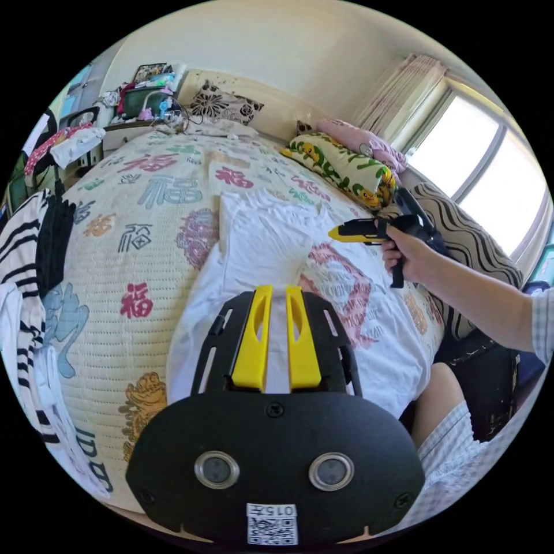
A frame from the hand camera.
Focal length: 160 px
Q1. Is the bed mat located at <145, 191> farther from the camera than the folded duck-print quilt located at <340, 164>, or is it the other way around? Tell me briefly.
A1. It's the folded duck-print quilt.

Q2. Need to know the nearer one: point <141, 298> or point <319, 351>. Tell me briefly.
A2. Point <319, 351> is nearer the lens.

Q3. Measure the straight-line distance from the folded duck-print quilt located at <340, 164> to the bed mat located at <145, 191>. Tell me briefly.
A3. Around 1.281 m, point to point.

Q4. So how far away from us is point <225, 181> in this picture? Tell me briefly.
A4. 0.435 m, roughly.

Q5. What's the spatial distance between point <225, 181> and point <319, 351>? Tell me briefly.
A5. roughly 0.537 m

